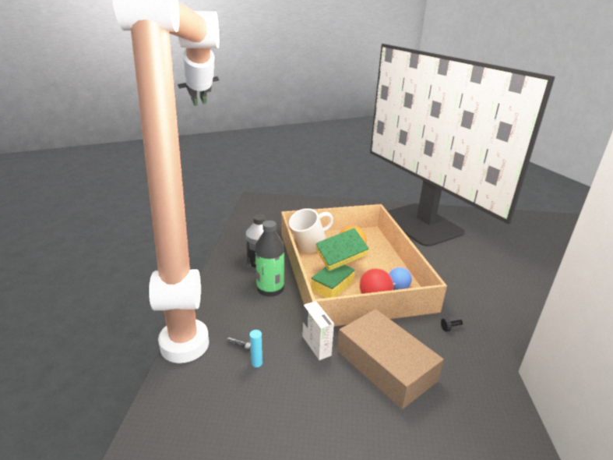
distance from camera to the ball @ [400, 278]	997 millimeters.
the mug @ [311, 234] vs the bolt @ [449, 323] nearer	The bolt.
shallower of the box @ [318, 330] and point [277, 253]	The box @ [318, 330].
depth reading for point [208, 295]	999 millimeters.
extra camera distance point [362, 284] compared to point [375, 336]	146 millimeters.
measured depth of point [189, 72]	986 millimeters.
